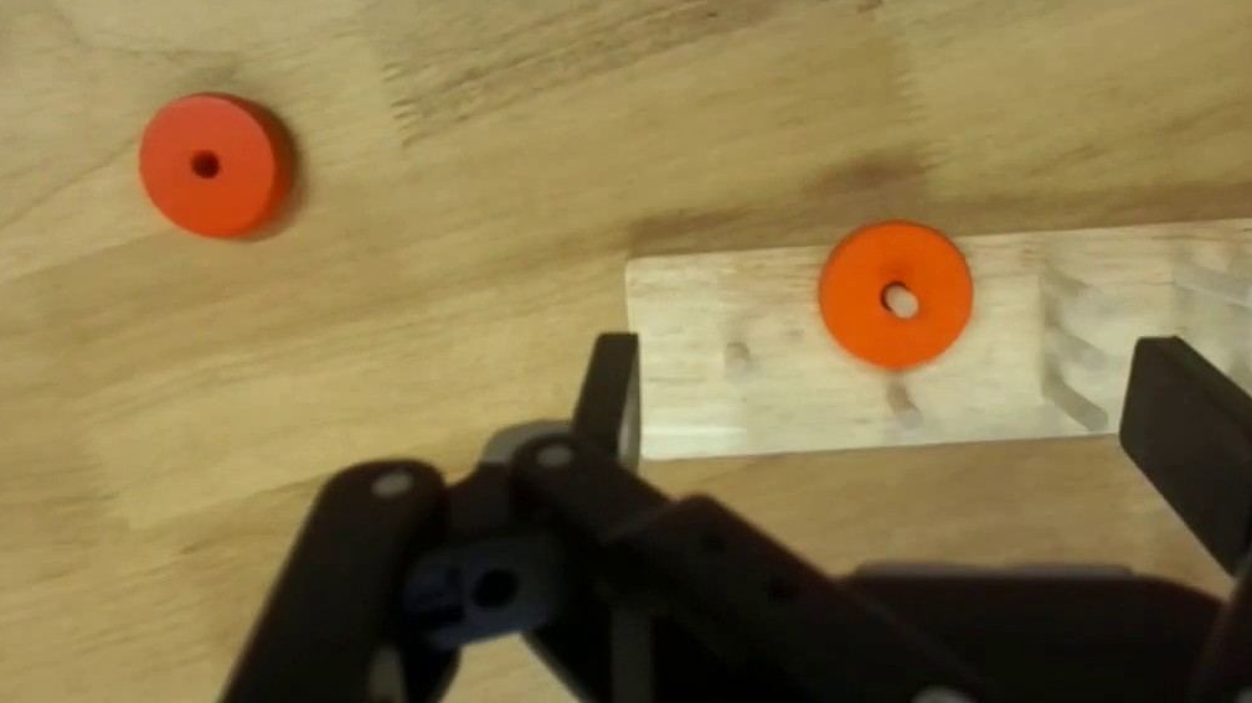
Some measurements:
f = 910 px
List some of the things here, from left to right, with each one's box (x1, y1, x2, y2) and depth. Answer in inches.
1. orange ring: [139, 93, 293, 238], 9.3 in
2. orange ring: [819, 222, 973, 371], 9.0 in

